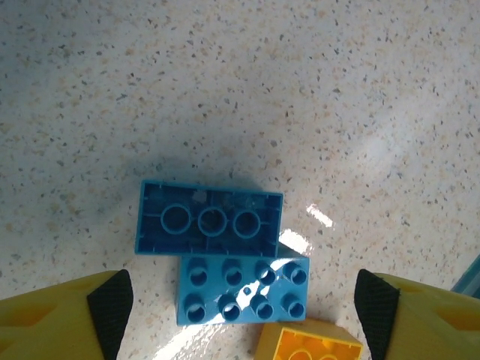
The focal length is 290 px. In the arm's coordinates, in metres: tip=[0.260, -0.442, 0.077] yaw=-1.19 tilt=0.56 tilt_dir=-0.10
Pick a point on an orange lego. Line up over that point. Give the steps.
Orange lego: at (307, 341)
Spot straight below the gripper: (220, 258)
Error right in the picture ≈ 0.045 m
Error up in the picture ≈ -0.045 m
Picture right, in the arm's axes = (cos(yaw), sin(yaw)) = (cos(-1.19), sin(-1.19)) = (0.372, -0.928)
Picture up, in the arm's axes = (-sin(yaw), cos(yaw)) = (0.928, 0.372)
Move = error right × picture right + error up × picture up = 0.045 × (0.372, -0.928) + (-0.045) × (0.928, 0.372) = (-0.025, -0.058) m
New position = tip + move = (0.260, -0.442) + (-0.025, -0.058) = (0.235, -0.500) m
Length of the move = √((-0.025)² + (-0.058)²) = 0.063 m
Lined up before the move (within 0.02 m)? 0.063 ≥ 0.02, so no
